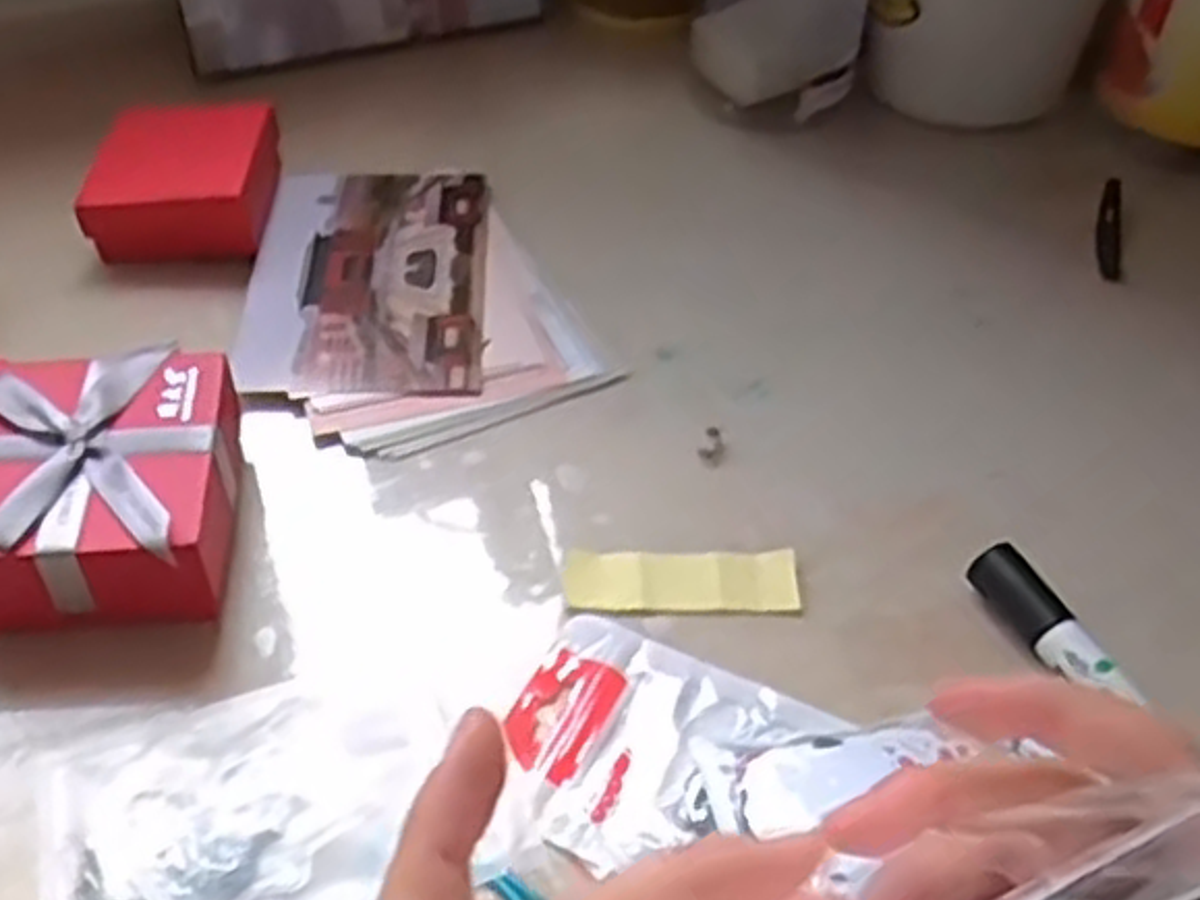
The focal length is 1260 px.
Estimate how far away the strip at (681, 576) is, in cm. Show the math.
Endpoints: (561, 581), (799, 581)
Actual size ≈ 8.2 cm
Size in the image = 799 - 561 = 238 px
Distance from the camera = focal length × actual size / size in the image = 1260 × 8.2 / 238 = 43.4 cm
